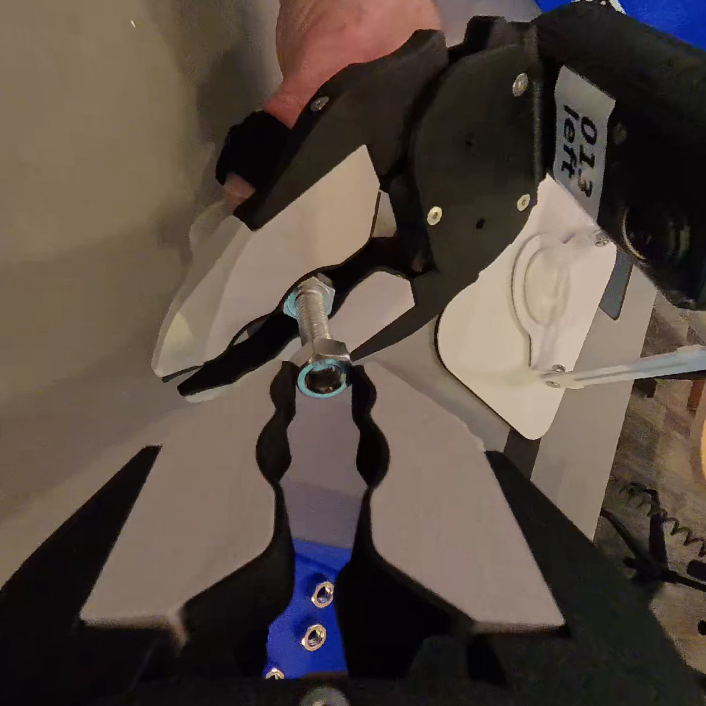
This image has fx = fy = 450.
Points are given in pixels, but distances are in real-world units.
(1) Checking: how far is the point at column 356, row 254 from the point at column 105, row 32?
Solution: ~16.7cm.
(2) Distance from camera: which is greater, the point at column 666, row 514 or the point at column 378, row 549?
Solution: The point at column 666, row 514.
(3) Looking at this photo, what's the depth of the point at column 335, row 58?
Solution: ~16.2cm.
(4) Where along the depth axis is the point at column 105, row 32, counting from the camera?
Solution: ~21.1cm.
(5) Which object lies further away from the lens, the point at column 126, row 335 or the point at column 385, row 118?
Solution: The point at column 126, row 335.
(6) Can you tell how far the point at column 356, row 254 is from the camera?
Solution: ~15.1cm.
